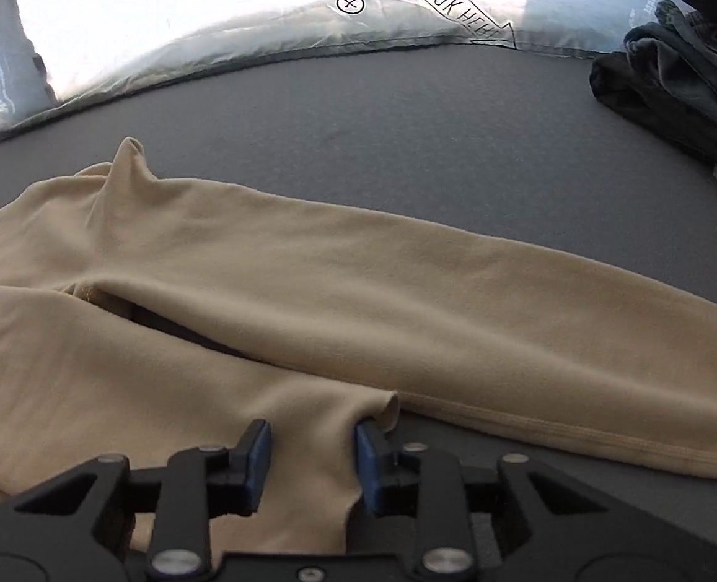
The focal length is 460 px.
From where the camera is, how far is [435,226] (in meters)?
0.240

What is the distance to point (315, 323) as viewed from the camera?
19.5 centimetres

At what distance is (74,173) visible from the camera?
340 millimetres

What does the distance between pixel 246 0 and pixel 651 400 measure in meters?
0.503

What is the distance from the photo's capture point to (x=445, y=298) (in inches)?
8.30

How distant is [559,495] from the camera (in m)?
0.076

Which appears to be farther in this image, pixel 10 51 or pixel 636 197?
pixel 10 51

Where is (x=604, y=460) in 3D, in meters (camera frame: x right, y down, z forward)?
(0.101, 0.066, 0.158)

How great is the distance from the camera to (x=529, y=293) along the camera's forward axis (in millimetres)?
212

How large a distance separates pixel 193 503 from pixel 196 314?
5.44 inches

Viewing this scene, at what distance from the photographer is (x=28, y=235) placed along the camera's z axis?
0.270 m

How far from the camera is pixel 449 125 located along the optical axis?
329 mm

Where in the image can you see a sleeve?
(336,423)

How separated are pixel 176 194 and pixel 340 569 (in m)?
0.261

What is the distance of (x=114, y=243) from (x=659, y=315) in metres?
0.299

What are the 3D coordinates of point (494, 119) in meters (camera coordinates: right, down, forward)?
(0.109, -0.136, 0.336)

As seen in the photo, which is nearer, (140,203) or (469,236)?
(469,236)

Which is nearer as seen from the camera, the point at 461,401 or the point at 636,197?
the point at 461,401
